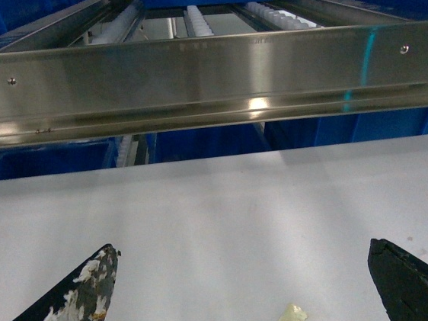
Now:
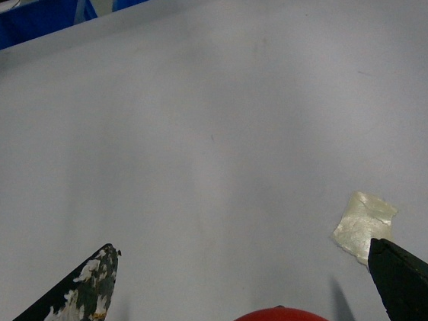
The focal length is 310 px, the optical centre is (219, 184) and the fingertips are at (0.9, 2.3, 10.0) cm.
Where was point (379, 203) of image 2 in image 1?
[300, 311]
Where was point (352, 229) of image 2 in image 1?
out of view
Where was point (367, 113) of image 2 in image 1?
[302, 260]
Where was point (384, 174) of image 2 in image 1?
[305, 296]
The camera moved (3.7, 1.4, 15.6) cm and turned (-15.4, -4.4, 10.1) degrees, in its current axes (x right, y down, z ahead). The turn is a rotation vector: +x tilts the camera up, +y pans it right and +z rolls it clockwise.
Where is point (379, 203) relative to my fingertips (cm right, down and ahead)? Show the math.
In image 1: (300, 311)
Lens distortion: small
With the camera's turn undone = (300, 311) rotated by (15.4, 4.4, -10.1) degrees = (333, 206)
Shift in x = 333 - 379 = -46 px
Pixels from centre = 333 - 219 = 114 px
Depth = (focal length * move right - pixels from centre * move ahead) / shift = (310 * 3.7 - 114 * 15.6) / (-46) = (1147 - 1778.4) / (-46) = -631.4 / (-46) = 13.7 cm
Right of the camera = (x - centre x) * depth / focal length = (379 - 219) * 13.7 / 310 = 7.1 cm
Down from the camera = (y - centre y) * depth / focal length = (203 - 184) * 13.7 / 310 = 0.8 cm
From the fingertips = (right, down, depth) - fingertips = (7.1, 0.8, 13.7) - (0.9, 2.3, 10.0) = (6.2, -1.5, 3.7) cm
Between the fingers? no
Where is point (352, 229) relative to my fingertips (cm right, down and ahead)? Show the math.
In image 1: out of view, so can't triangulate
Depth by eye ≈ 13.7 cm
Right of the camera = (x - centre x) * depth / focal length = (352 - 219) * 13.7 / 310 = 5.9 cm
Down from the camera = (y - centre y) * depth / focal length = (229 - 184) * 13.7 / 310 = 2.0 cm
From the fingertips = (right, down, depth) - fingertips = (5.9, 2.0, 13.7) - (0.9, 2.3, 10.0) = (5.0, -0.3, 3.7) cm
Between the fingers? no
